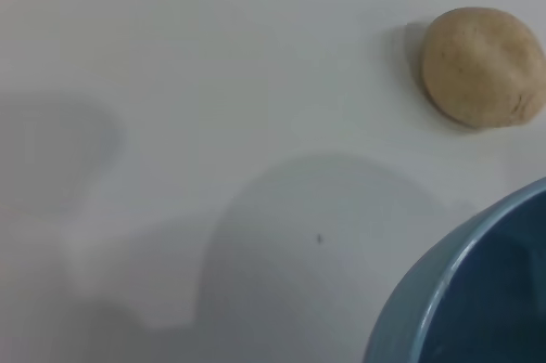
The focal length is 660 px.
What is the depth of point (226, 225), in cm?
27.7
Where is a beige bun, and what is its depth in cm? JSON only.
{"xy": [483, 67], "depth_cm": 32.1}
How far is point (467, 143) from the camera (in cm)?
33.9
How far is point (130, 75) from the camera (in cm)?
29.4
